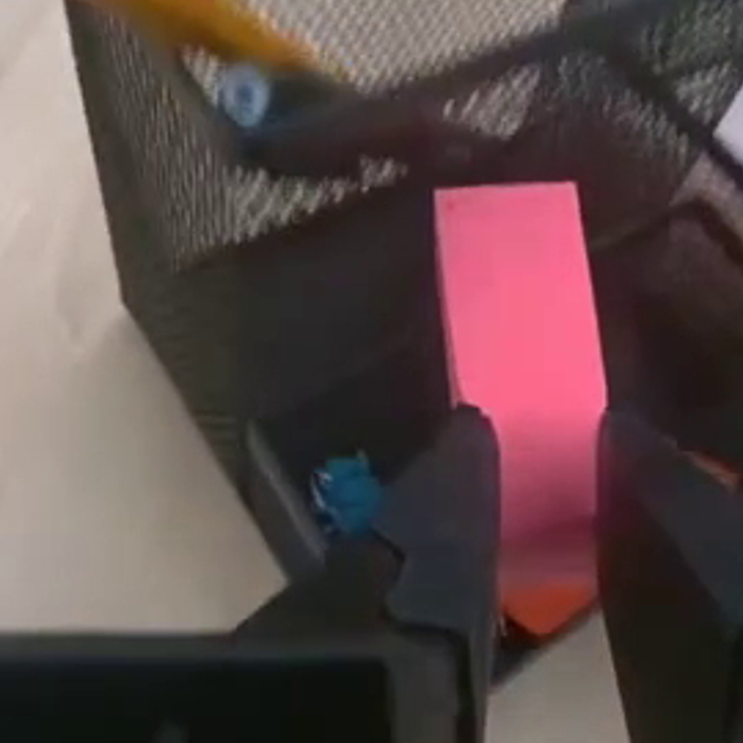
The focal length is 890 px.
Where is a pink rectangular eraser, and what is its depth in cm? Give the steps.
Pixel: (515, 273)
Opposite edges: (503, 185), (552, 576)
Span in pixels = sqrt((552 - 503)^2 + (576 - 185)^2) = 394 px
True span: about 5.0 cm
Distance = focal length * true span / span in pixels = 890 * 5.0 / 394 = 11.3 cm
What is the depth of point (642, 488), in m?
0.084
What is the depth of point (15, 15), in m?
0.229
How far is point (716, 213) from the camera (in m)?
0.178
